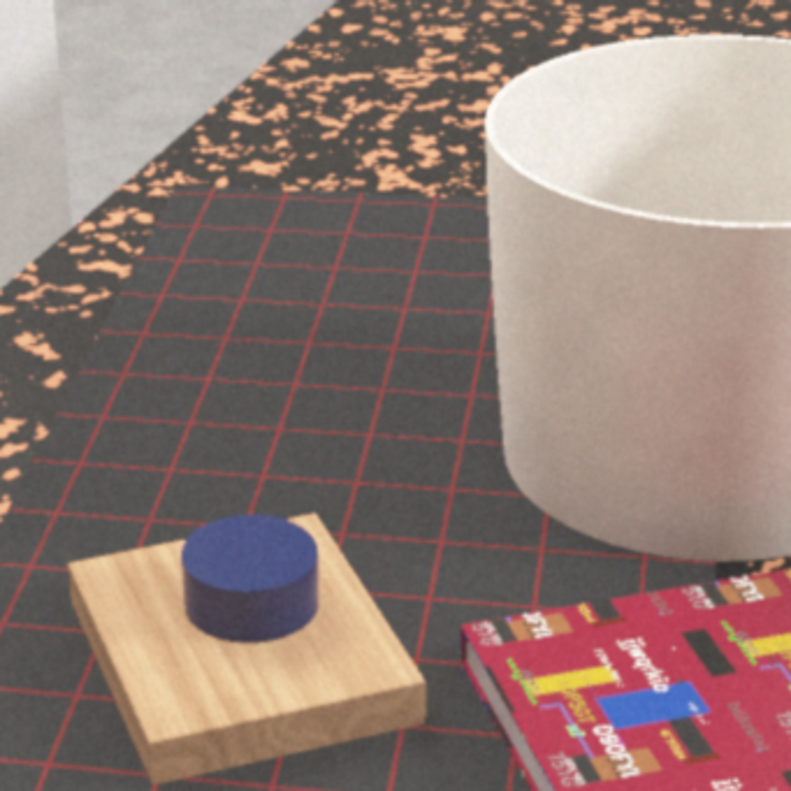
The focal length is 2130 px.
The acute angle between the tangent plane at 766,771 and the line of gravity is 90 deg.
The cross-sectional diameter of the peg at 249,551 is 4.5 cm.
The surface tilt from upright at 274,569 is 90 deg.
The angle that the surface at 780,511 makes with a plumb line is 6 deg.
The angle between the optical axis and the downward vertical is 61 deg.
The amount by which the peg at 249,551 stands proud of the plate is 2.0 cm.
